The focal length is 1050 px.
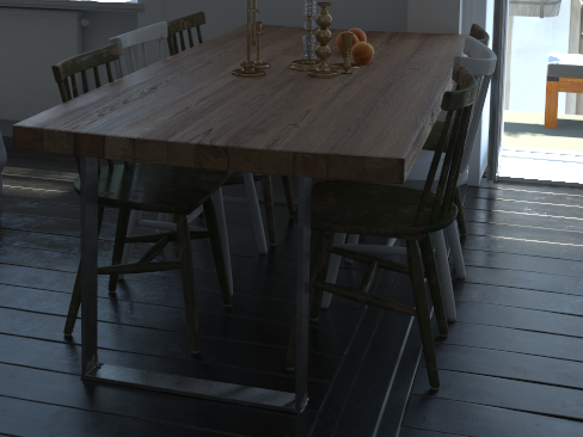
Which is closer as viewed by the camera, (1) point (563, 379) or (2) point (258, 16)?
(1) point (563, 379)

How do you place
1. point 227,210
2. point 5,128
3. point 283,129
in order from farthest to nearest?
point 5,128, point 227,210, point 283,129

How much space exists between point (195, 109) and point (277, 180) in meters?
1.95

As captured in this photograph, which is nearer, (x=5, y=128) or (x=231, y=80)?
(x=231, y=80)

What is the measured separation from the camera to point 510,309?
3.54m

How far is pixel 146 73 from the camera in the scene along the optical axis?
347cm

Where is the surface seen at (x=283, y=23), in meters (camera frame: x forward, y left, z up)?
(4.92, 0.03, 0.91)

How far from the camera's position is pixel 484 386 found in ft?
9.95

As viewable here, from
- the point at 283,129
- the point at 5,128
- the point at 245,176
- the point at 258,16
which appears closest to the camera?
the point at 283,129

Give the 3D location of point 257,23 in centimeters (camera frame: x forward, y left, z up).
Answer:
(361, 12, 67)

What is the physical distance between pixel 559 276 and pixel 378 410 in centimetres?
124

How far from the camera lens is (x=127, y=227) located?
3451 mm

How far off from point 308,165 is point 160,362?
0.87 m

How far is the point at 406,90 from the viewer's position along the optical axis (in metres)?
3.29

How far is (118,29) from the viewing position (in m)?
5.25

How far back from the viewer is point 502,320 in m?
3.46

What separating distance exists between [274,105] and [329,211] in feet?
1.12

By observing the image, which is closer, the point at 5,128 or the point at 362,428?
the point at 362,428

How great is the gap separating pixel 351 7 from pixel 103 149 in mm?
2430

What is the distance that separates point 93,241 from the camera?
9.54ft

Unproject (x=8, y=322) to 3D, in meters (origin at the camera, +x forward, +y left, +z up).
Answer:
(3.31, 0.87, -0.32)

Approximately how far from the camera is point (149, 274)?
374 cm

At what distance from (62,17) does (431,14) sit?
1.89m
